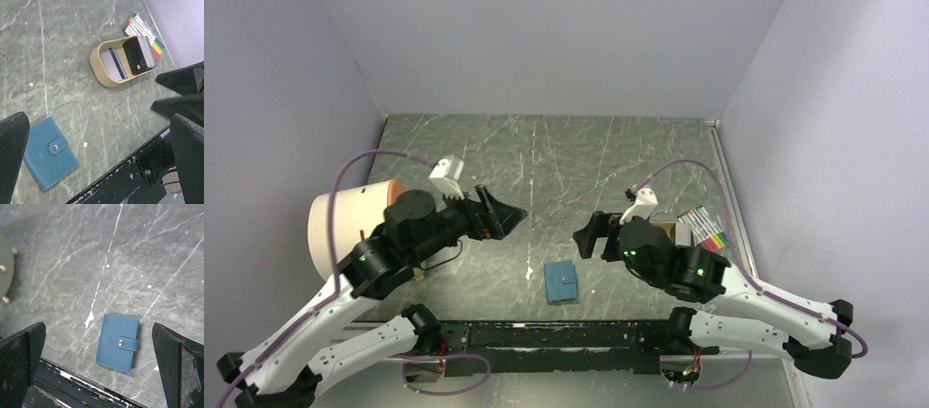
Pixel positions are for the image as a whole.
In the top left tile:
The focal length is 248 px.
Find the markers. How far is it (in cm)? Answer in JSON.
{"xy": [140, 24], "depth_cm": 73.5}
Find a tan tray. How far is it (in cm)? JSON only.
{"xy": [98, 66], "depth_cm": 55.3}
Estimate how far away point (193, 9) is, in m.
0.761
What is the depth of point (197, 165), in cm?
10.4
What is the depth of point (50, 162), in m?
0.425
